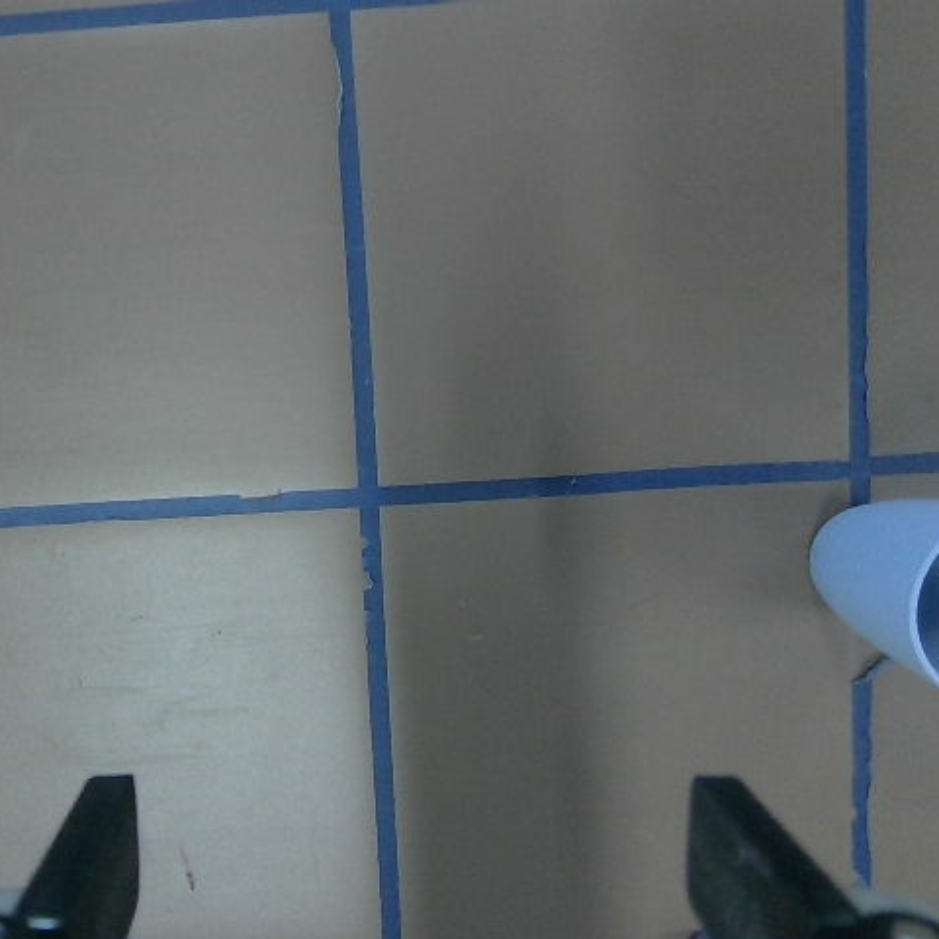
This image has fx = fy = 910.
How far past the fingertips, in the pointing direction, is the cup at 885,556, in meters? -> 0.215 meters.
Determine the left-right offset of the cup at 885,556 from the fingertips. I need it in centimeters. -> Right 21.2 centimeters.
